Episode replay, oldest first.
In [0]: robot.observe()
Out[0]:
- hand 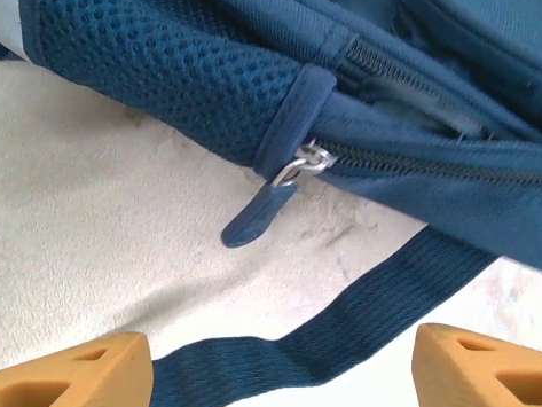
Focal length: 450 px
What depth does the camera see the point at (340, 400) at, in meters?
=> 0.222 metres
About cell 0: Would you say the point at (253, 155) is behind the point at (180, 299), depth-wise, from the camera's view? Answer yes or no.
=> no
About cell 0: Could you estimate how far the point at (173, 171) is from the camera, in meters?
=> 0.199 metres
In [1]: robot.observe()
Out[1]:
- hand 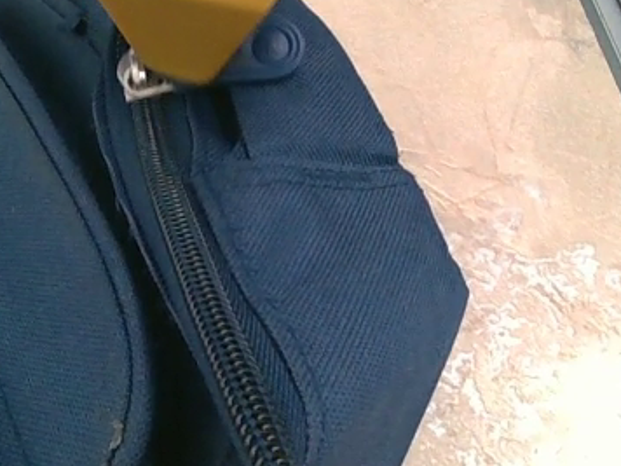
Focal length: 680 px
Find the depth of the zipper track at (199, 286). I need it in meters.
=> 0.101 metres
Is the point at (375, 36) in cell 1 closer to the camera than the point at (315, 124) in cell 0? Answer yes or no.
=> no
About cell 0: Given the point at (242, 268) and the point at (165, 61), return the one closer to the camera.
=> the point at (165, 61)
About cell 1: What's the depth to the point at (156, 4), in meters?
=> 0.115 metres
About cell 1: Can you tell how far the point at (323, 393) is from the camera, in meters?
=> 0.100 metres
